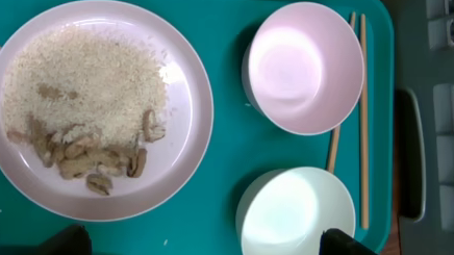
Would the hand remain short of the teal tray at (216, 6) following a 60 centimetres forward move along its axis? No
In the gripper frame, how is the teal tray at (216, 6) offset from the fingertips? Right 0.9 centimetres, up 3.0 centimetres, forward 26.9 centimetres
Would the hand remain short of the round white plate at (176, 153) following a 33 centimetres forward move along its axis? No
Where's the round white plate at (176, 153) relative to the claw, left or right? Left
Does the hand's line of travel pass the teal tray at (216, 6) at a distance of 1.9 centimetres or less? No
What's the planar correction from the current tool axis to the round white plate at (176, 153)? Left 2.8 centimetres, down 9.2 centimetres
